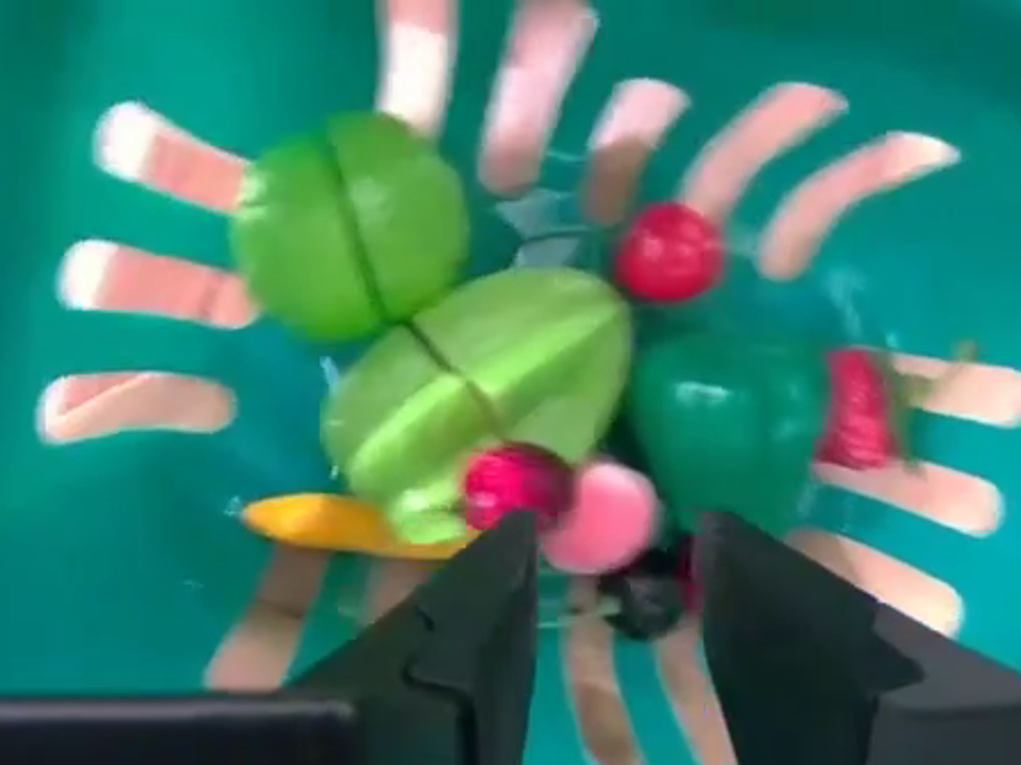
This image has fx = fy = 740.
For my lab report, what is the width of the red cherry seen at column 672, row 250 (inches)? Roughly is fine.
1 in wide.
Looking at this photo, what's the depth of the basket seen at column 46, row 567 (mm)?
I'd say 141 mm.
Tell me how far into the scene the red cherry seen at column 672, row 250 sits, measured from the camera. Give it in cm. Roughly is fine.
I'd estimate 18 cm.
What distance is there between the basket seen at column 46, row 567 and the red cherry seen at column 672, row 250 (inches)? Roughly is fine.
I'd say 6 in.
